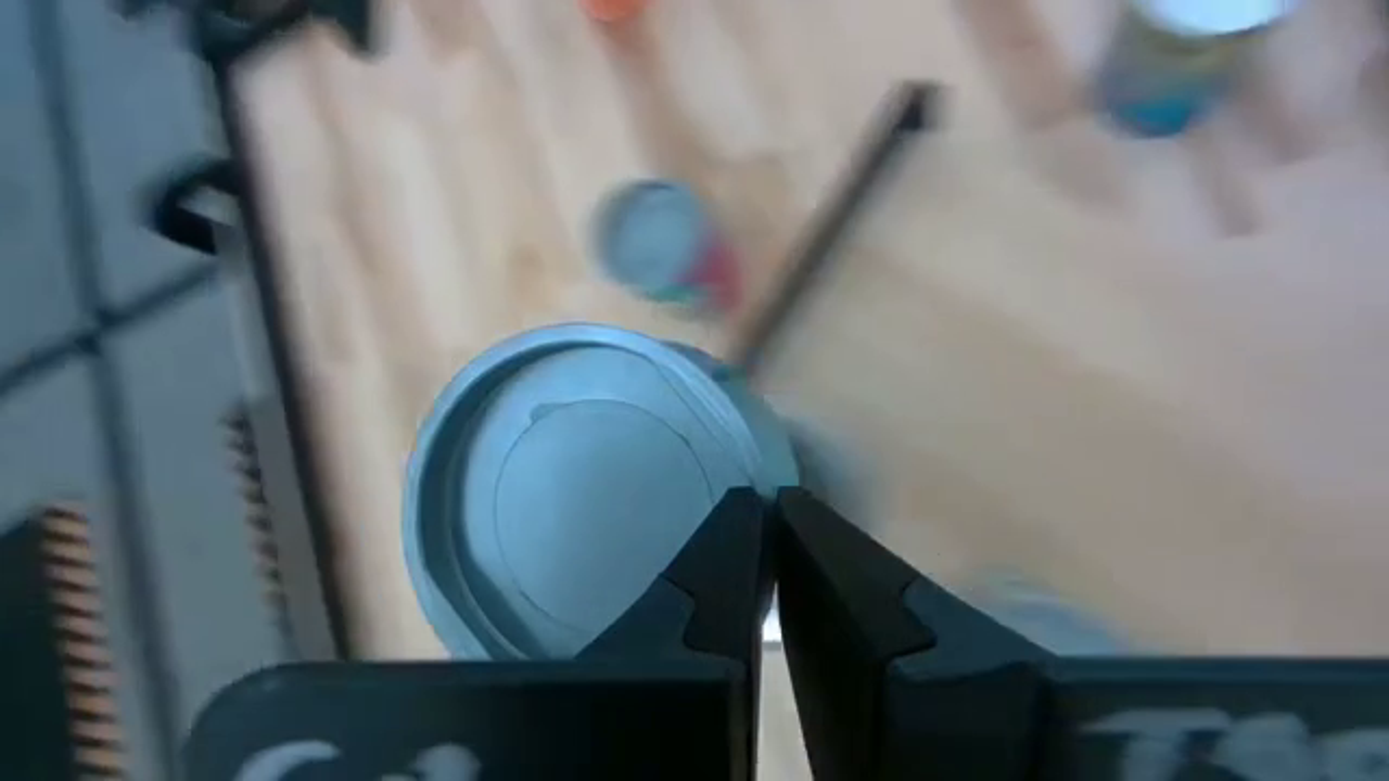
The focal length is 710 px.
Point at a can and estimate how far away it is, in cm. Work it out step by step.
Position in the image: (578, 489)
Opposite edges: (416, 595), (702, 365)
Size in pixels = √((702 - 416)² + (595 - 365)²) = 367 px
Real size ≈ 6.5 cm
Distance = focal length × real size / size in pixels = 710 × 6.5 / 367 = 12.6 cm
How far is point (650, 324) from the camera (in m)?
0.48
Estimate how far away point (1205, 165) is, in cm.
38.6
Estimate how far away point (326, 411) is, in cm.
54.8
